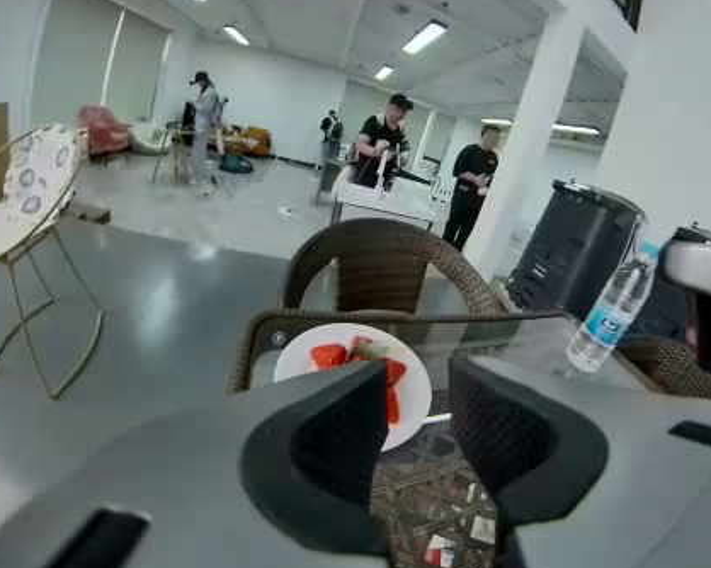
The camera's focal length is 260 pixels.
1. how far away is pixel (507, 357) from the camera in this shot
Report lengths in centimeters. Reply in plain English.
In camera coordinates, pixel (507, 357) has a depth of 31.1 cm.
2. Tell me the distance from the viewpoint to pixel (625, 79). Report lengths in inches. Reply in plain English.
The z-distance from the camera to pixel (625, 79) is 38.7 in.
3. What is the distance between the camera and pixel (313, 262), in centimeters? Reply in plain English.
From the lens, pixel (313, 262) is about 56.3 cm away.
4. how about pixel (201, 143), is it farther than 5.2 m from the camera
No.
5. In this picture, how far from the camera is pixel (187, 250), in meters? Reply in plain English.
Seen from the camera, pixel (187, 250) lies at a depth of 1.425 m.
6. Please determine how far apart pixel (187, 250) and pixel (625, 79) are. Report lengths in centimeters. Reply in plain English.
From pixel (187, 250) to pixel (625, 79) it is 364.5 cm.
